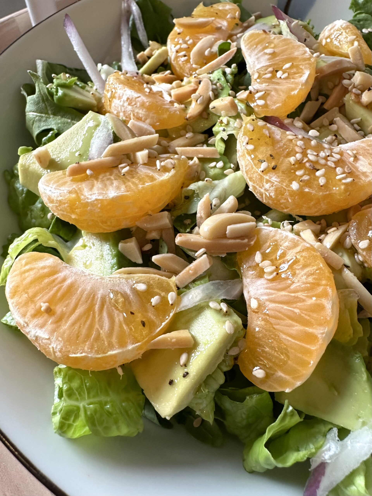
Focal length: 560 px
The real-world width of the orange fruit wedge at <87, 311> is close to 0.023 m.
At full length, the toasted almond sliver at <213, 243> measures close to 0.020 m.
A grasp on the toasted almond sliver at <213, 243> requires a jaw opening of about 0.004 m.
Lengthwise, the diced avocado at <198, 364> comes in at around 0.030 m.
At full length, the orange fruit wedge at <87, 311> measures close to 0.040 m.
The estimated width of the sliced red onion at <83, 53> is 0.004 m.
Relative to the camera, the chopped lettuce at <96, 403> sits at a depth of 0.140 m.
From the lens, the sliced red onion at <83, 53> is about 0.205 m away.
